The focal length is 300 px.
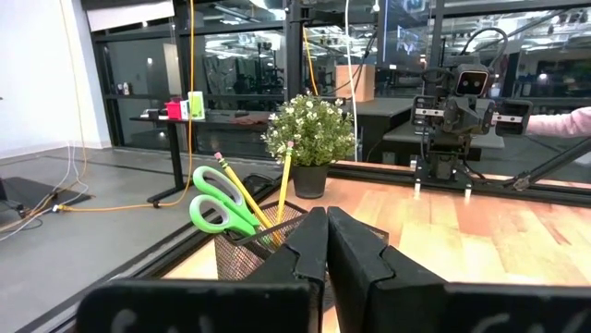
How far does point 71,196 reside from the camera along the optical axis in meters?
2.716

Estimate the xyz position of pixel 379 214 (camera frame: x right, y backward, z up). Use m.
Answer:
(0.158, -0.575, -0.085)

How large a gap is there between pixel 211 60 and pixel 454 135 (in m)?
3.547

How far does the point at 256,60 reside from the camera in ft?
11.580

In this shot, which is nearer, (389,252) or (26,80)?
(389,252)

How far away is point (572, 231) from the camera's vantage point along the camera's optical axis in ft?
1.649

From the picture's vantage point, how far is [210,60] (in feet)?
11.977

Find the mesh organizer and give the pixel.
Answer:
(241, 261)

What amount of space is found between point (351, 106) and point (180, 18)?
3278 millimetres

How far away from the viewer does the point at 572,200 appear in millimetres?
601

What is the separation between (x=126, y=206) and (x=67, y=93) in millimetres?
2238

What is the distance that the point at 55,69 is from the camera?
3.593 meters

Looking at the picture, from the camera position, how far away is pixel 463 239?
0.483m

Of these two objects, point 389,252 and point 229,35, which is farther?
point 229,35

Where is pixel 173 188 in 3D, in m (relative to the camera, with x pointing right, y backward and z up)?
(-1.211, -2.892, -0.180)

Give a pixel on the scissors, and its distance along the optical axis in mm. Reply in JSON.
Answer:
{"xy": [218, 200], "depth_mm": 315}

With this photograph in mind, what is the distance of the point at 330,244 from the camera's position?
0.286 feet

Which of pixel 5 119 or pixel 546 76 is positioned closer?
pixel 546 76

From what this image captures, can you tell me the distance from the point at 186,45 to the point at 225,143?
1.252m
